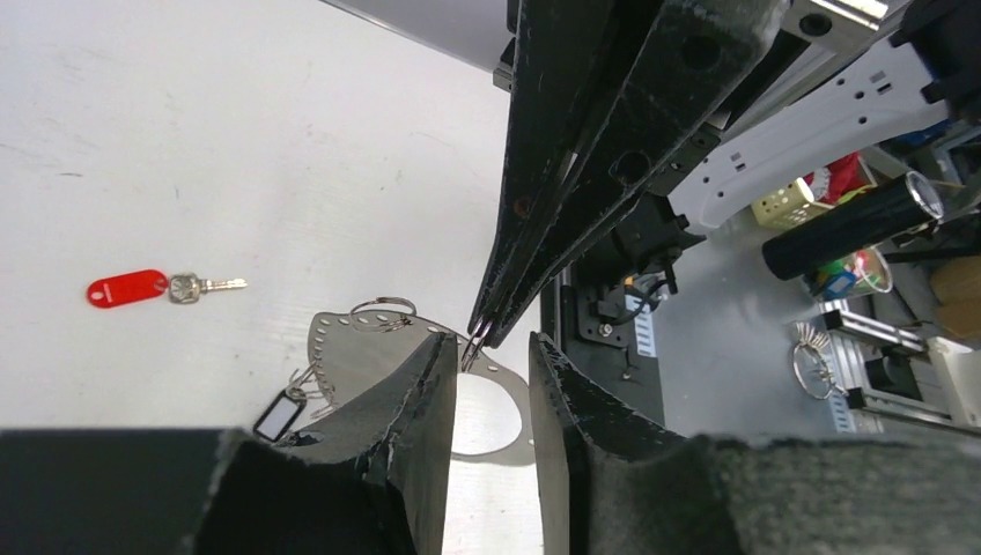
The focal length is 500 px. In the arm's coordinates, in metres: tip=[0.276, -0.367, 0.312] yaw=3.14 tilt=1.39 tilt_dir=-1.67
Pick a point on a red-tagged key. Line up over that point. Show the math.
Red-tagged key: pixel (120, 289)
Spot straight below the gripper: (316, 466)
Gap right in the picture ≈ -0.157 m
Gap up in the picture ≈ 0.109 m
Picture right, in the arm's axes = (cos(yaw), sin(yaw)) = (cos(3.14), sin(3.14)) = (-1.000, 0.002)
Picture up, in the arm's axes = (-sin(yaw), cos(yaw)) = (-0.002, -1.000)
Move = gap right × picture right + gap up × picture up = -0.157 × (-1.000, 0.002) + 0.109 × (-0.002, -1.000) = (0.157, -0.109) m
New position = tip + move = (0.276, -0.367) + (0.157, -0.109) = (0.433, -0.476) m
Length of the move = √(0.157² + (-0.109)²) = 0.191 m
Already lined up (within 0.02 m)? 0.191 ≥ 0.02, so no
